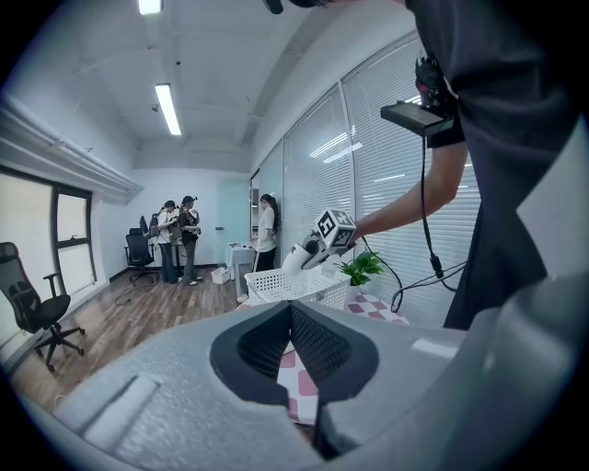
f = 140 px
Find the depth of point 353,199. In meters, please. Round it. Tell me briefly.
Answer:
About 0.87 m from the camera.
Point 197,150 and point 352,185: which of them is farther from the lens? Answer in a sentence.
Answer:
It's point 197,150.
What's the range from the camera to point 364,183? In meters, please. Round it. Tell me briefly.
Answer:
0.80 m from the camera.
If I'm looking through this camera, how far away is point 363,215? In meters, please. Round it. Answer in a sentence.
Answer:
It's 0.83 m away.
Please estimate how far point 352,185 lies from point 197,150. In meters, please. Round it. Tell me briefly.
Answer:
Around 4.00 m.
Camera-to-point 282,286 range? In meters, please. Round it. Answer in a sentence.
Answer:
It's 0.62 m away.
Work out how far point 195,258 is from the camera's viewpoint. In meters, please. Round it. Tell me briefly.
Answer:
Maybe 3.13 m.
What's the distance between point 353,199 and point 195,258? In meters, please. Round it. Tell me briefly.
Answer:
~3.77 m
